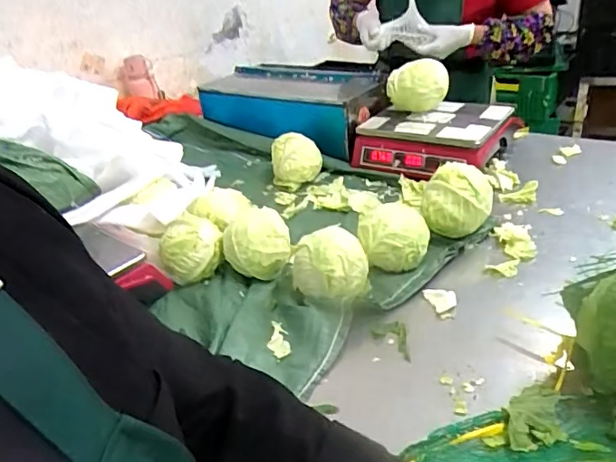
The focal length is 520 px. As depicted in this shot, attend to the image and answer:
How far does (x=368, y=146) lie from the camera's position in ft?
4.028

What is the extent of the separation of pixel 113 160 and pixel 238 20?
1.560 metres

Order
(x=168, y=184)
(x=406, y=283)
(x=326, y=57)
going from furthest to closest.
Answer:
(x=326, y=57)
(x=168, y=184)
(x=406, y=283)

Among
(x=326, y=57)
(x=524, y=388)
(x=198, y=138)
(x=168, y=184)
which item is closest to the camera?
(x=524, y=388)

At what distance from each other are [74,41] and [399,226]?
4.449ft

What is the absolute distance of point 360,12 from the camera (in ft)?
4.608

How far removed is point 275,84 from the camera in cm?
160.0

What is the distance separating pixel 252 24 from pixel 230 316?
193.5cm

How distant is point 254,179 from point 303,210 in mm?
231

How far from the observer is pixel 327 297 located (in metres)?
0.794

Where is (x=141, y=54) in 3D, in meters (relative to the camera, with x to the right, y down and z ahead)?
(-0.608, -0.644, 1.891)

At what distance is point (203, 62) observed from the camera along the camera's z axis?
2.219 m

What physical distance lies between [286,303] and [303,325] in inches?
2.70

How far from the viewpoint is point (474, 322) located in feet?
2.530

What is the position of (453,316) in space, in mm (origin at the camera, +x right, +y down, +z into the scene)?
(221, 130, 787)

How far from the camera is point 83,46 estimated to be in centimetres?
167.8

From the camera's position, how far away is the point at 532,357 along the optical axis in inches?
27.27

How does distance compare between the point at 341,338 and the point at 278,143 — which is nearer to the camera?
the point at 341,338

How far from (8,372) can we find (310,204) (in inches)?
38.14

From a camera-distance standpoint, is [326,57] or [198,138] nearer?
[198,138]

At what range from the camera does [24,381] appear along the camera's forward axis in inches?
8.17

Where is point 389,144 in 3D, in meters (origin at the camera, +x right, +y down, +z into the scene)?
(0.187, -0.200, 1.193)

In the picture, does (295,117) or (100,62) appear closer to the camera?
(295,117)
